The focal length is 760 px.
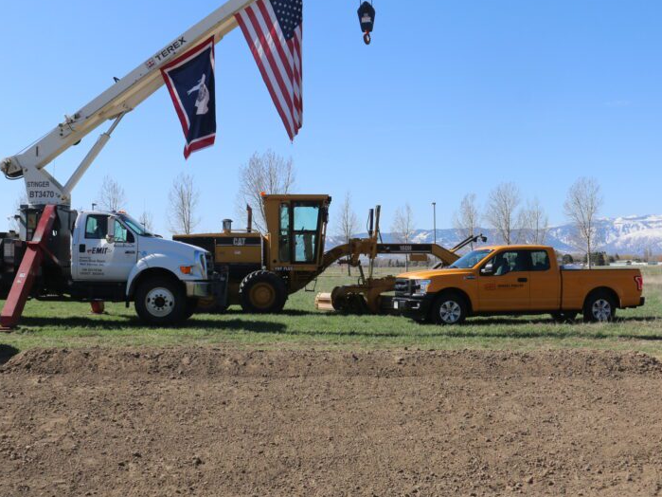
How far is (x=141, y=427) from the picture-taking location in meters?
7.49

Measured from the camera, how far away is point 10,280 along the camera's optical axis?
16.1 m

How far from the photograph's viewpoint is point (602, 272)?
1781 cm

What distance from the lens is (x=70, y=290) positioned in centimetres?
1596

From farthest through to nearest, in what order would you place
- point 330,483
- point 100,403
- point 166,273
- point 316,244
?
1. point 316,244
2. point 166,273
3. point 100,403
4. point 330,483

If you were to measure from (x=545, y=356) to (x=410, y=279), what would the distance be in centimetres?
700

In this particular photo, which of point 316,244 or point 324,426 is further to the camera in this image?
point 316,244

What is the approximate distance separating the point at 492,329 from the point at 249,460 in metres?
9.97

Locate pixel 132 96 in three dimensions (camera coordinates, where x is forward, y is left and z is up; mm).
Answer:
(17707, 4683, 3579)

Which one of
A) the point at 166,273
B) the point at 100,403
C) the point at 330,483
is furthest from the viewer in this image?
the point at 166,273

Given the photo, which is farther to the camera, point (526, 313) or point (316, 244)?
point (316, 244)

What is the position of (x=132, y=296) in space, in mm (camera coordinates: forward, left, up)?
(15730, 4140, -996)

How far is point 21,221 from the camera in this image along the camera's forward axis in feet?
56.4

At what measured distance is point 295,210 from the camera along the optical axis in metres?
20.6

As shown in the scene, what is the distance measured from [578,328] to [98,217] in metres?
10.4

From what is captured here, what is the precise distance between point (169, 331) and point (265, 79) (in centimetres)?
572

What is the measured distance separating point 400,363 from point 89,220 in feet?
29.4

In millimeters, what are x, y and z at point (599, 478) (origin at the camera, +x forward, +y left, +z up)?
(7019, -2411, -2068)

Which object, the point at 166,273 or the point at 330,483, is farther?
the point at 166,273

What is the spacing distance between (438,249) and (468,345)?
774 centimetres

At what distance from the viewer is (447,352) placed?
34.0 feet

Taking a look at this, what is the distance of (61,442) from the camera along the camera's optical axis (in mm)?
7105

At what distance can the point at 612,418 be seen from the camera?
8126 millimetres
